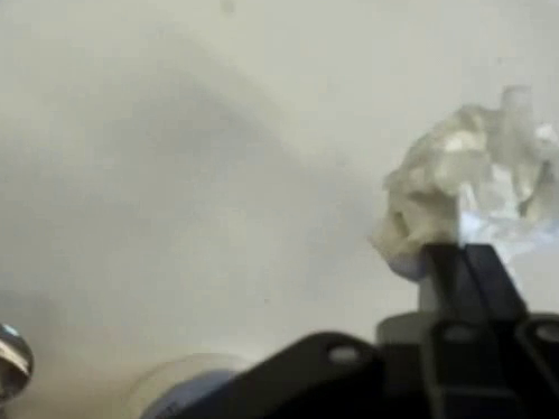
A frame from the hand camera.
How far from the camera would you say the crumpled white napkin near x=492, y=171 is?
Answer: 16.8 centimeters
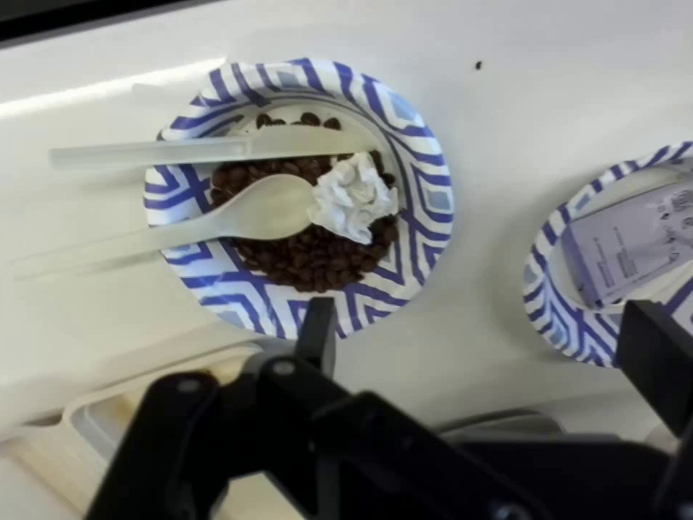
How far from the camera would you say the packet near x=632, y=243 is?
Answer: 31.0 centimeters
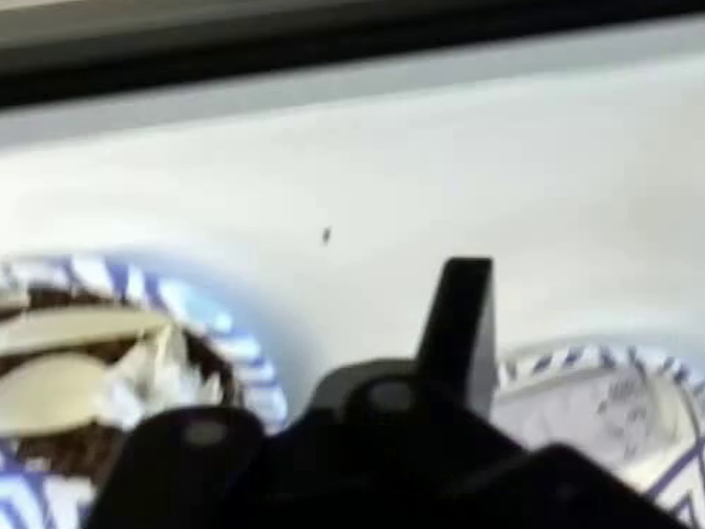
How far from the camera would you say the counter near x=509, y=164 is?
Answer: 39.3 centimeters
